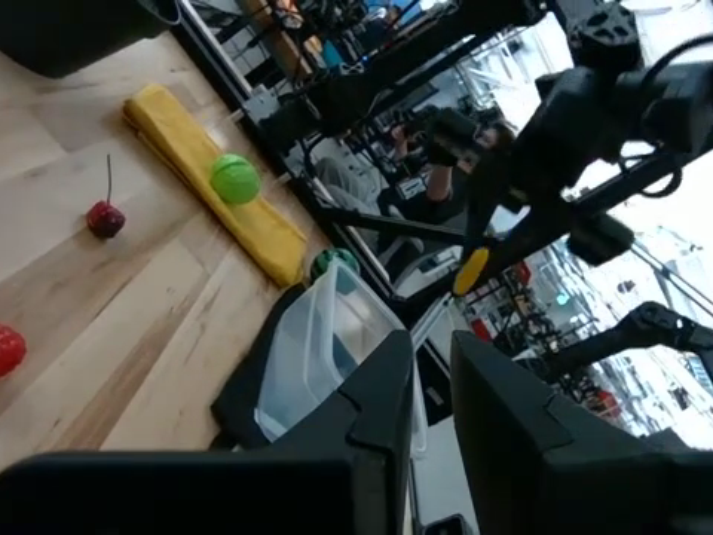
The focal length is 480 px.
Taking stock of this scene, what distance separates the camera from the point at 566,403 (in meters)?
0.069

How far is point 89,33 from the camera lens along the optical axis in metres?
0.349

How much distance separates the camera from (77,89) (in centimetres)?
40.1

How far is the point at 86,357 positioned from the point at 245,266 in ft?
0.739

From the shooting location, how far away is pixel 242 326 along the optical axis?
1.387 feet

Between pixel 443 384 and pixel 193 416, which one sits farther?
pixel 443 384

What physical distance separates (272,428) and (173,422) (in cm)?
7.4

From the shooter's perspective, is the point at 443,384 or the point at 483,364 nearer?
the point at 483,364

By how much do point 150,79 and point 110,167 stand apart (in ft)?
0.632

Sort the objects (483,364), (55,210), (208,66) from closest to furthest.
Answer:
(483,364) → (55,210) → (208,66)

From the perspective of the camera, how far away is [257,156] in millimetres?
703

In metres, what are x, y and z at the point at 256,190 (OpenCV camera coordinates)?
(-0.104, -0.080, 0.518)

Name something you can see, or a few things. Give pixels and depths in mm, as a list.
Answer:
- cherry (106, 219): 328 mm
- green ball (233, 177): 497 mm

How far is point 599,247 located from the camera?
1.256 ft

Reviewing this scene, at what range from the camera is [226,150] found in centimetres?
60.6

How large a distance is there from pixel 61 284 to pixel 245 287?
0.192 meters

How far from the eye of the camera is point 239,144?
2.166ft

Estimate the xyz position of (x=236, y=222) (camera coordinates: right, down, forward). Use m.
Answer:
(-0.119, -0.045, 0.496)
